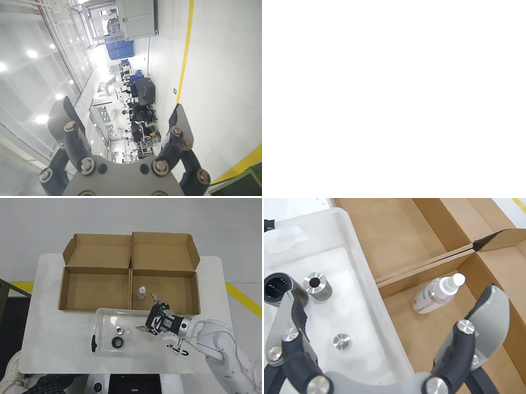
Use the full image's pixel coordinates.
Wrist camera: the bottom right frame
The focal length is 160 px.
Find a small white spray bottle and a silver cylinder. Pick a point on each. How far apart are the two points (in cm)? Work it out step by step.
Small white spray bottle: pixel (439, 295), depth ≈ 21.5 cm
Silver cylinder: pixel (317, 284), depth ≈ 27.0 cm
Difference in the image plane ≈ 18.9 cm
Depth difference = 27.0 - 21.5 = 5.5 cm
Straight-line distance = sqrt(difference in the image plane^2 + depth difference^2) = sqrt(18.9^2 + 5.5^2) = 19.7 cm
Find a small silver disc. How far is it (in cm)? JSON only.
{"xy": [342, 340], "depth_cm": 23.5}
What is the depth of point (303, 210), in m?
0.38
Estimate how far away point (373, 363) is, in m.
0.27
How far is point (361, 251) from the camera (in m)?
0.24
